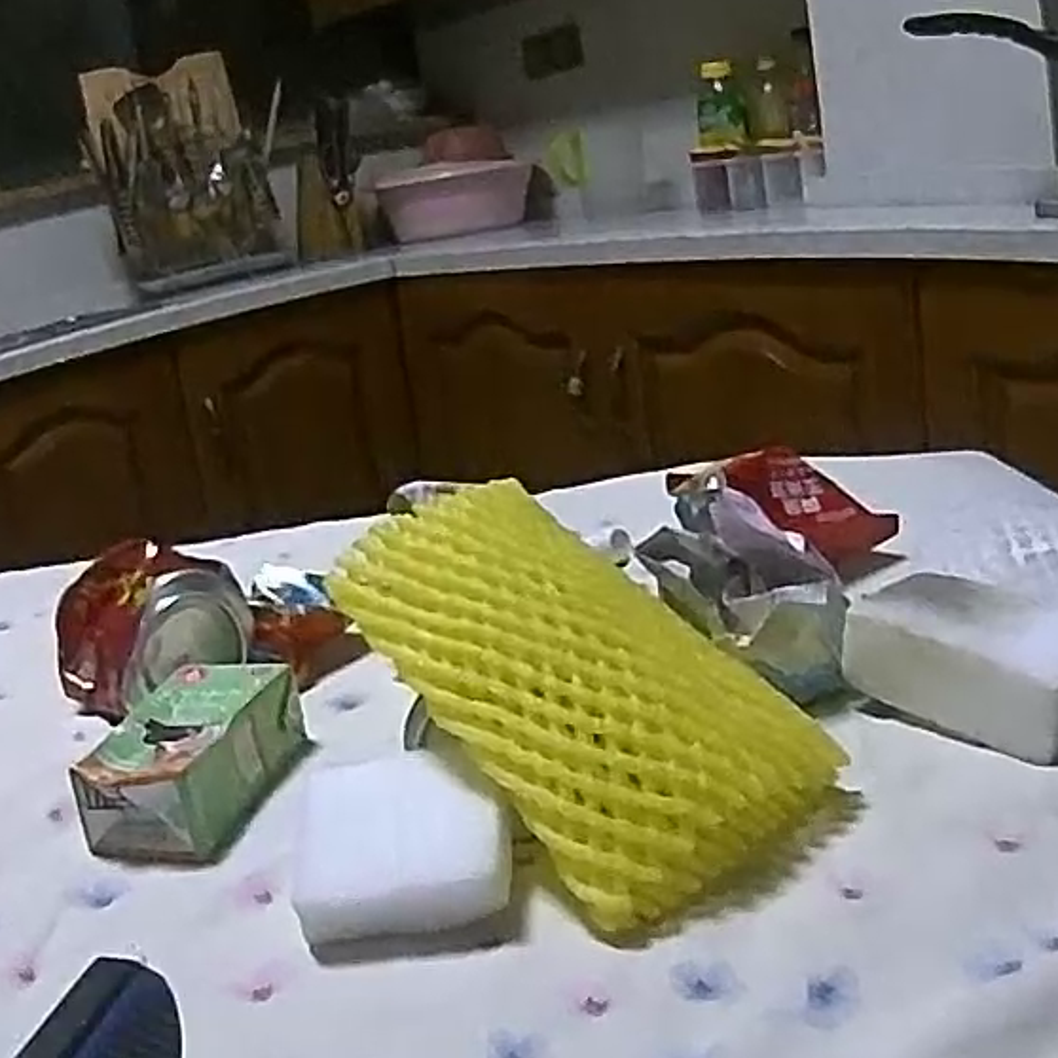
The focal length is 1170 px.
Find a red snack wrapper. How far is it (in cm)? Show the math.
Location: (785, 474)
Opposite edges: (733, 457), (875, 547)
Size in pixels = √((875 - 733)² + (547 - 457)²) = 168 px
Actual size ≈ 7.4 cm
Distance = focal length × actual size / size in pixels = 1170 × 7.4 / 168 = 51.5 cm
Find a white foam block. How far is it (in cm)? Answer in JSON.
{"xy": [1007, 672], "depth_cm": 34.0}
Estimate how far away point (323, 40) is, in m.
2.112
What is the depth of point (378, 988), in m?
0.280
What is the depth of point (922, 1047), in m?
0.237
